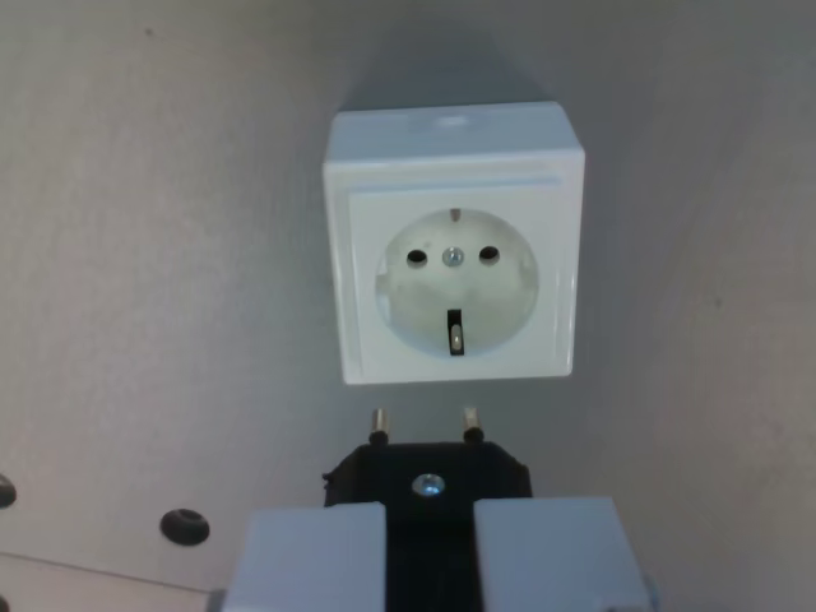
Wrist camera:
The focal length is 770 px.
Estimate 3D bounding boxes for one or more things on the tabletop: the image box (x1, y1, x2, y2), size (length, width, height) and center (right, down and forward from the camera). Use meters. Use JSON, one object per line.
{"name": "white power socket", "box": [324, 102, 584, 384], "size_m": [0.060, 0.058, 0.052], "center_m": [0.011, -0.019, 0.207]}

